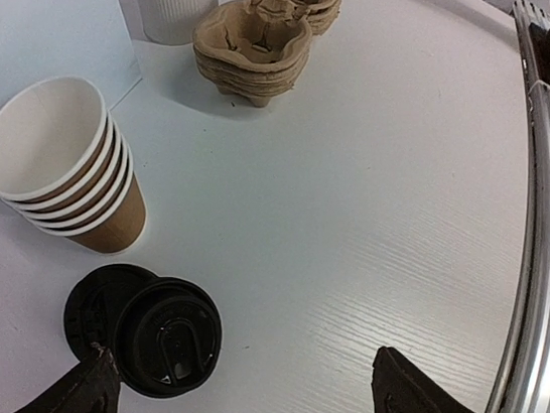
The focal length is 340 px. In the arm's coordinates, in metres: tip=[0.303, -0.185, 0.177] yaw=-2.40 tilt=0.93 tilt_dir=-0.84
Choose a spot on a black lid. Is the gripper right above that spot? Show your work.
Black lid: at (160, 325)
Spot straight below the gripper: (246, 365)
Error right in the image ≈ -0.056 m
Error up in the image ≈ 0.024 m
Image right, in the arm's axes = (cos(yaw), sin(yaw)) = (cos(-2.40), sin(-2.40)) = (-0.737, -0.675)
Image up, in the arm's axes = (-sin(yaw), cos(yaw)) = (0.675, -0.737)
Move = error right * image right + error up * image up = -0.056 * (-0.737, -0.675) + 0.024 * (0.675, -0.737) = (0.057, 0.020) m
New position = tip + move = (0.303, -0.185) + (0.057, 0.020) = (0.360, -0.165) m
Distance to move = sqrt(0.057^2 + 0.020^2) = 0.060 m
Lined up (within 0.02 m)? 0.060 >= 0.02, so no
